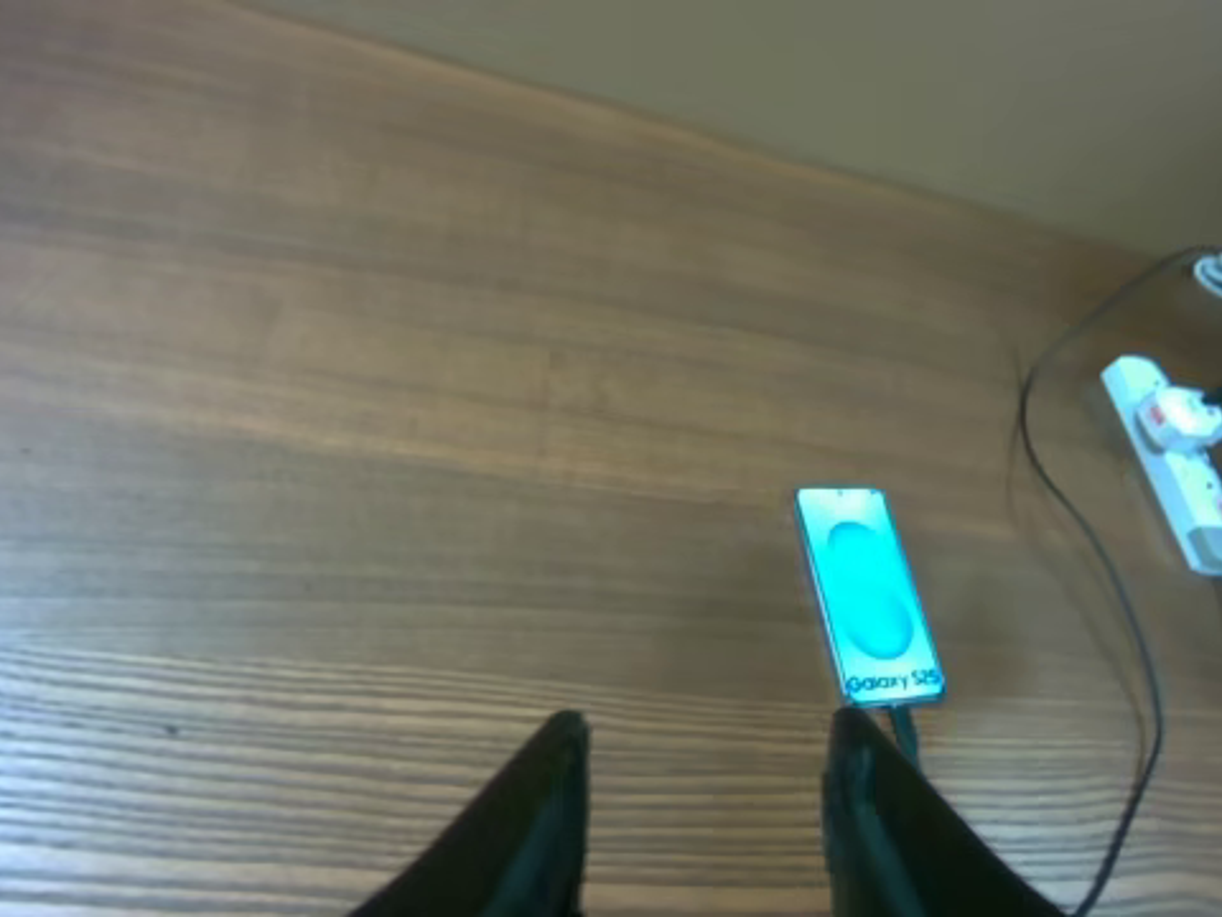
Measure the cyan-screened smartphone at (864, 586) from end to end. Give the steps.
Actual size ≈ 14.2 cm
Edge pixels: (838, 490), (897, 703)
Size in pixels = √((897 − 838)² + (703 − 490)²) = 221 px
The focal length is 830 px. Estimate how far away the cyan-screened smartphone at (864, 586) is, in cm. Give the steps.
Distance from the camera = focal length × actual size / size in pixels = 830 × 14.2 / 221 = 53.3 cm
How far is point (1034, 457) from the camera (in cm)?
65.9
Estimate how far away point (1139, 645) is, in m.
0.588
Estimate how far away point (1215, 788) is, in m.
0.545
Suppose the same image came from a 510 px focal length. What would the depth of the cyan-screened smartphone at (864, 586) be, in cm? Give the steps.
Distance from the camera = focal length × actual size / size in pixels = 510 × 14.2 / 221 = 32.8 cm
